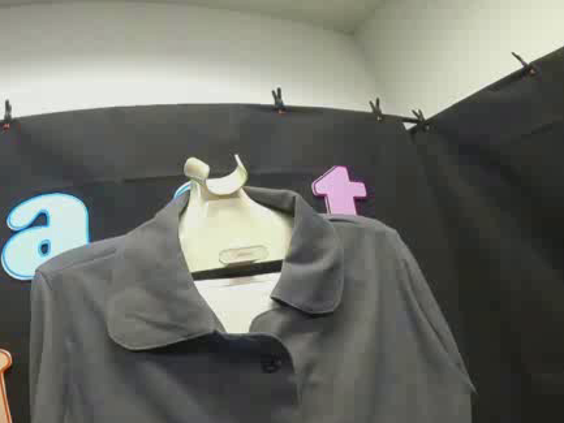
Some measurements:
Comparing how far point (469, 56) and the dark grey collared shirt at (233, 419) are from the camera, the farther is point (469, 56).
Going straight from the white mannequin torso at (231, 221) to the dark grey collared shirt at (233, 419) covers 24cm.
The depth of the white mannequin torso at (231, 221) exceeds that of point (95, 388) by 15cm.
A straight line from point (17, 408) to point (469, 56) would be 220cm long.
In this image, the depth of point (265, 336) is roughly 36cm.
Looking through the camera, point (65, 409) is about 31cm away.
